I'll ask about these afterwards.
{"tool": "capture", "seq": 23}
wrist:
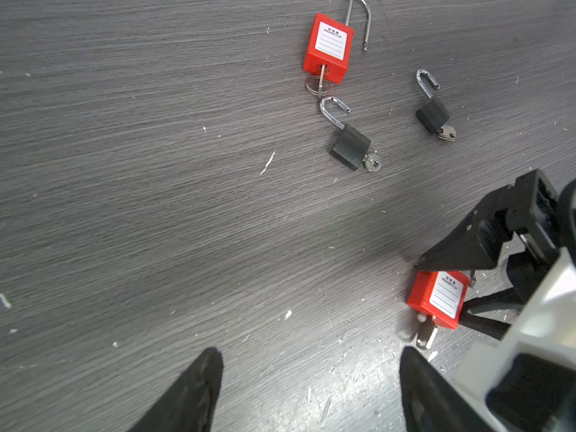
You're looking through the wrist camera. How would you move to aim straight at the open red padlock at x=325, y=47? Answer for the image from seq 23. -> right by 0.020 m / up by 0.112 m
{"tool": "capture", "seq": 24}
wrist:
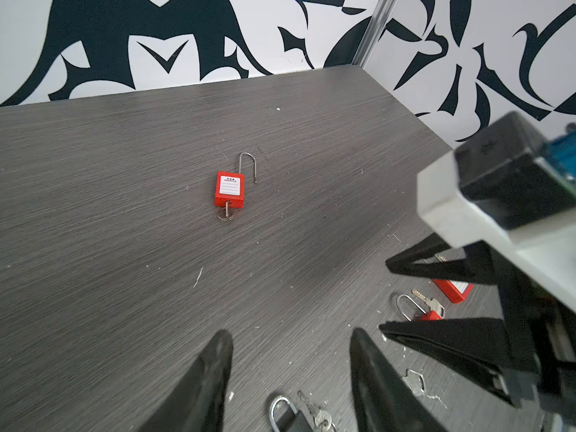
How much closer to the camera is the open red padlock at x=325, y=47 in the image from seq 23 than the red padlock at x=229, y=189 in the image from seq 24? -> 0.109 m
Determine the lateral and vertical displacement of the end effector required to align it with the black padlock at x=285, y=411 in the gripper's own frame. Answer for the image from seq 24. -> left by 0.002 m / down by 0.188 m
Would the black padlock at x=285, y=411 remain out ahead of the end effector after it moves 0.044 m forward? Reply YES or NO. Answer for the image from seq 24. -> YES
